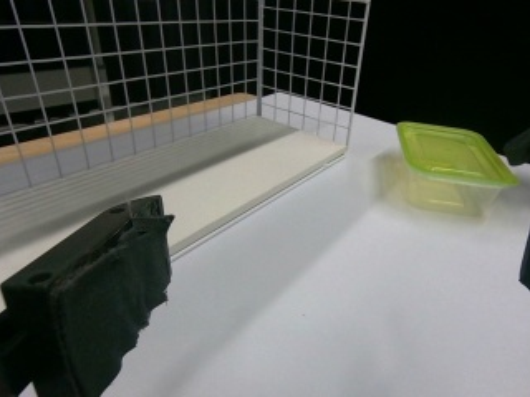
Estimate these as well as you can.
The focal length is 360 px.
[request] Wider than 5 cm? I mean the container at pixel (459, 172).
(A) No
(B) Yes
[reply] (B)
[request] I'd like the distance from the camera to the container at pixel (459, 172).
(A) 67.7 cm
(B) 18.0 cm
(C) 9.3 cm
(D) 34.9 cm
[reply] (D)
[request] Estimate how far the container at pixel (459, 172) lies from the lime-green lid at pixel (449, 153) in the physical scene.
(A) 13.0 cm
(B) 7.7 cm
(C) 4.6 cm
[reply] (B)
